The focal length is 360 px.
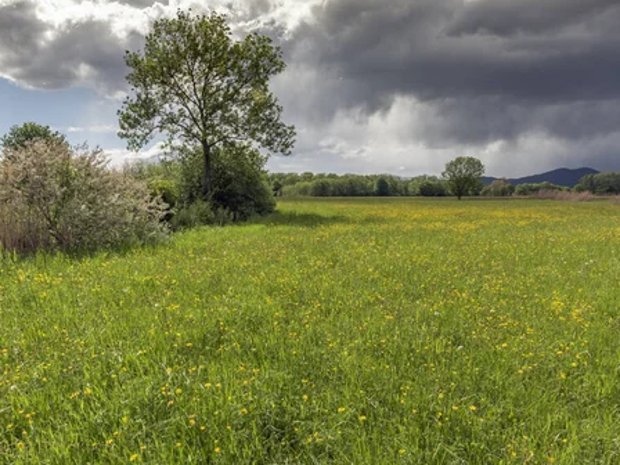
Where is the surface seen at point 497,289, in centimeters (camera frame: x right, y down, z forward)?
(388, 119, 701)

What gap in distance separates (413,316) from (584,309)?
3.05 meters

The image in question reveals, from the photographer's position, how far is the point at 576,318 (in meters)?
5.30

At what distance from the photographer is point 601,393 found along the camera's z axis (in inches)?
136

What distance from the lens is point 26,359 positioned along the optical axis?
4503mm

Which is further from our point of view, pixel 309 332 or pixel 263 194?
pixel 263 194

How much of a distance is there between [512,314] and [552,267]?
468 cm

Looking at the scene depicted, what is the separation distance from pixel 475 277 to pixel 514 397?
16.4 feet

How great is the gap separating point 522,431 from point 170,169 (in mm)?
26697

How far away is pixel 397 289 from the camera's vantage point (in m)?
7.19

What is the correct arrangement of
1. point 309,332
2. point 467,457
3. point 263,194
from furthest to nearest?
1. point 263,194
2. point 309,332
3. point 467,457

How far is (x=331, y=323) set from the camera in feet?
17.7

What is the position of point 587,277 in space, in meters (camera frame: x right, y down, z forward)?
(6.65, 1.08, 7.96)

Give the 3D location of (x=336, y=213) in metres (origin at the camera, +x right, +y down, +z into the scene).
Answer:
(2.46, -1.58, 31.05)

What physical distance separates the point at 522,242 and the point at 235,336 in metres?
12.4

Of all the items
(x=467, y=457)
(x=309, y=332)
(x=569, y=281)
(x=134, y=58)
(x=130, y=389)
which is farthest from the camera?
(x=134, y=58)

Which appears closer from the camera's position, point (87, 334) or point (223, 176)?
point (87, 334)

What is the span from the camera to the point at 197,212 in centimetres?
2155

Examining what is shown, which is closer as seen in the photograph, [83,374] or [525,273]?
[83,374]

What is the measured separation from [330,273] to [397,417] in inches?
215

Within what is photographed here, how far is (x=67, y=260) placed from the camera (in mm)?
9887

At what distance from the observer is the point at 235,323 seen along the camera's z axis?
18.0ft

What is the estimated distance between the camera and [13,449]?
10.2 feet
